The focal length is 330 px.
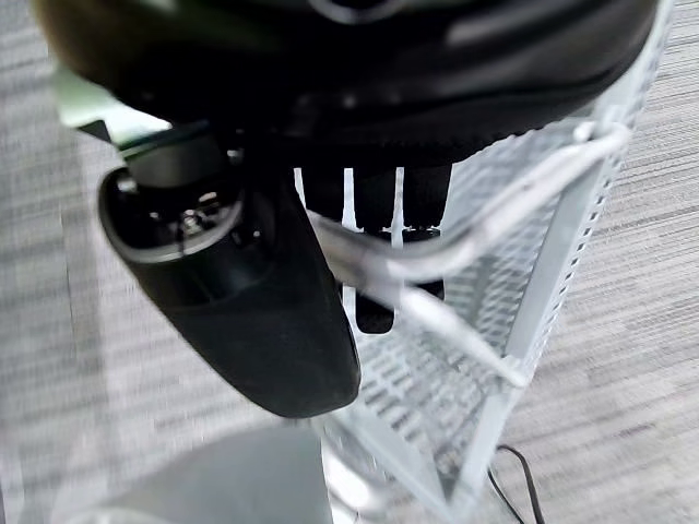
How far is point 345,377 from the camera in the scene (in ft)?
0.253

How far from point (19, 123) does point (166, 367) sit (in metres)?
0.602

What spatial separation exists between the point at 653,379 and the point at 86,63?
808mm

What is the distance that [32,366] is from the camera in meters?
0.589

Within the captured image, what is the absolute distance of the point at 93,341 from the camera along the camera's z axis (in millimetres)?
597

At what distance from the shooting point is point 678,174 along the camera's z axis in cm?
63.8

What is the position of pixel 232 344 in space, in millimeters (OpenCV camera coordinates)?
(-21, 13, 61)

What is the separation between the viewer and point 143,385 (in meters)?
0.585

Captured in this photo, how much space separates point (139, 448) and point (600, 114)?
2.425 feet

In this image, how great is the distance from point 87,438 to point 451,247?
0.730 metres

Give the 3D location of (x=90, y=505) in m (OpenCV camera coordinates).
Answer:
(-0.439, 0.397, 0.553)

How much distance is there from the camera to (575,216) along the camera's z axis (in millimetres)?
184

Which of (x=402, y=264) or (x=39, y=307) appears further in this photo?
(x=39, y=307)

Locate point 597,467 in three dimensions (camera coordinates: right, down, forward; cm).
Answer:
(42.1, 32.9, 55.2)

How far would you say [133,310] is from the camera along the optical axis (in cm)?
60.7

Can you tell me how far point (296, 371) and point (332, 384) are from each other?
1.1 cm

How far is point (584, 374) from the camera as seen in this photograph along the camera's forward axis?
0.577 meters

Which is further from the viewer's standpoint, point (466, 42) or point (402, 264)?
point (402, 264)

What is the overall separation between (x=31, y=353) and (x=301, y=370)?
0.779 meters

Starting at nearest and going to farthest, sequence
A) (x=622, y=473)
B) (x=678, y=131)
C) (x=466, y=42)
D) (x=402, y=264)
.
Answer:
(x=466, y=42), (x=402, y=264), (x=622, y=473), (x=678, y=131)

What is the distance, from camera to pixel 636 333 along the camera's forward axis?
0.587 m

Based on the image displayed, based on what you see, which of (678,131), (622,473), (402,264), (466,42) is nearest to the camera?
(466,42)

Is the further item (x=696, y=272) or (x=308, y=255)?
(x=696, y=272)
